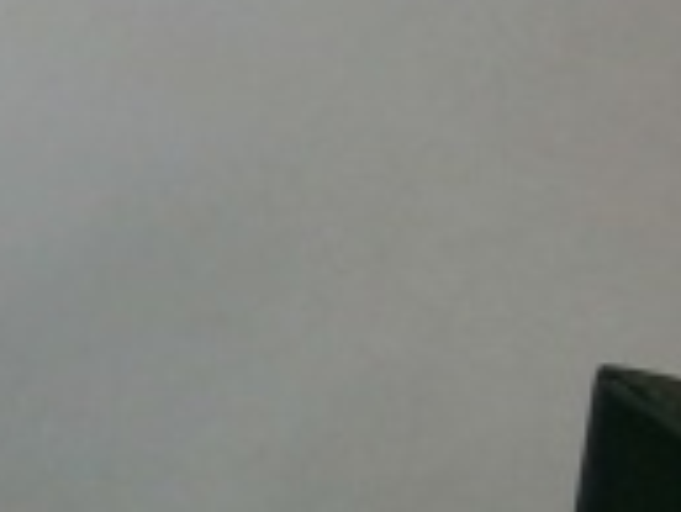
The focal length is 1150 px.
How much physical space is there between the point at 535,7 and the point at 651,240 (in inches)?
2.23

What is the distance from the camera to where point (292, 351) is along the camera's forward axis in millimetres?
180

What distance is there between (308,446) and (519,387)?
3.3 centimetres

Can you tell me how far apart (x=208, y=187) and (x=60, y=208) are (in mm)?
26

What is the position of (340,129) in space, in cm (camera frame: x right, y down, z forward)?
(-0.1, -2.2, 21.0)

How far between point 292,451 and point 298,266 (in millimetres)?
34

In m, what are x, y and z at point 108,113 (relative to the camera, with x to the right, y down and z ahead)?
(-0.043, -0.026, 0.209)

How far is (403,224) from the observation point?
0.20 meters

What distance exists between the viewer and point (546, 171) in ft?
0.68

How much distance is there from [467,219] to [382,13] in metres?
0.05

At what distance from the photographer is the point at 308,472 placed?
0.17 meters

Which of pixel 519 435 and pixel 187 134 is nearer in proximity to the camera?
pixel 519 435

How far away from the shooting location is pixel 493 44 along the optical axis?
8.89 inches

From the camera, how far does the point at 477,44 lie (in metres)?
0.23

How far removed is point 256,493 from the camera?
0.16m

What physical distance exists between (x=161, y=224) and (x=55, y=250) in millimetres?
18

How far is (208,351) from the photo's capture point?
0.587ft

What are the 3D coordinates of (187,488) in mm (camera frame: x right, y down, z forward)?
(-22, 34, 164)

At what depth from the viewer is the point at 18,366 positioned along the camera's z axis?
0.570 feet
